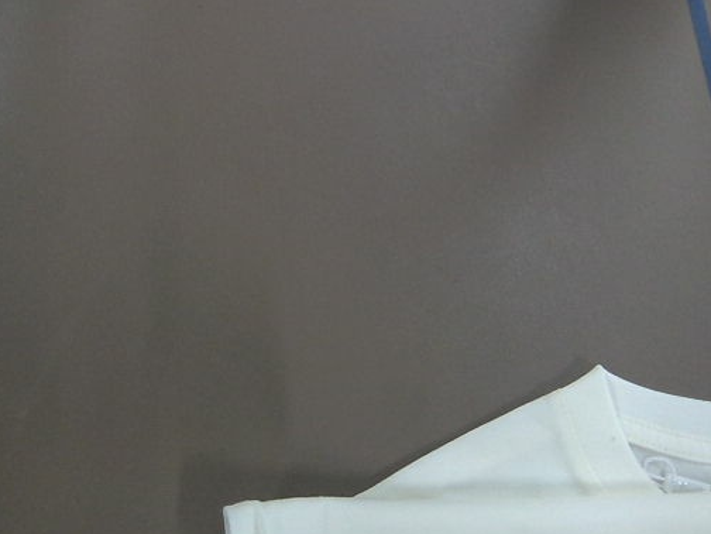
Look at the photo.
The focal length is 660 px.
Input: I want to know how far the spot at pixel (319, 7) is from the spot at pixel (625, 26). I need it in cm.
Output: The distance of the spot at pixel (319, 7) from the spot at pixel (625, 26) is about 17.0 centimeters.
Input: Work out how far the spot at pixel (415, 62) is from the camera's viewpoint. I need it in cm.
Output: Seen from the camera, the spot at pixel (415, 62) lies at a depth of 33.9 centimeters.
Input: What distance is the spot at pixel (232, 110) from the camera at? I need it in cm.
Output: From the viewpoint of this photo, the spot at pixel (232, 110) is 31.4 centimeters away.
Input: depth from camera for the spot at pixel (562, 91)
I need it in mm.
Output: The camera sees the spot at pixel (562, 91) at a depth of 346 millimeters.
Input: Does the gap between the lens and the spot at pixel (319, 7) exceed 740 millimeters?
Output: no
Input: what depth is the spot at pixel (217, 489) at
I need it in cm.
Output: Measured from the camera, the spot at pixel (217, 489) is 25.3 centimeters away.
